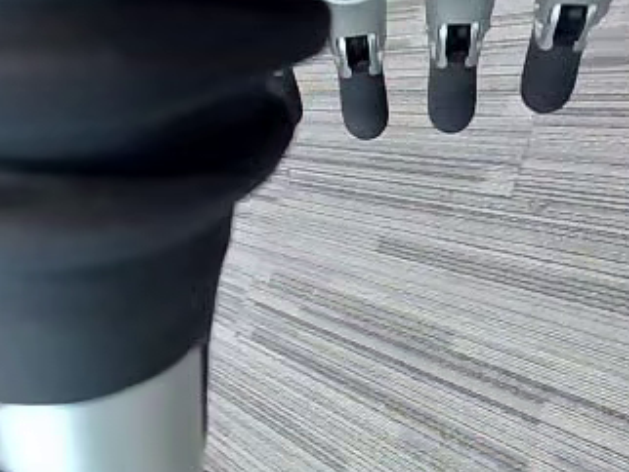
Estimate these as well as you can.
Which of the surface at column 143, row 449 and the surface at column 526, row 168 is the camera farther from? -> The surface at column 526, row 168.
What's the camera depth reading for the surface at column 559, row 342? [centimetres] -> Around 60.4 cm.
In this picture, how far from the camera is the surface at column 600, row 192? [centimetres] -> Around 60.8 cm.
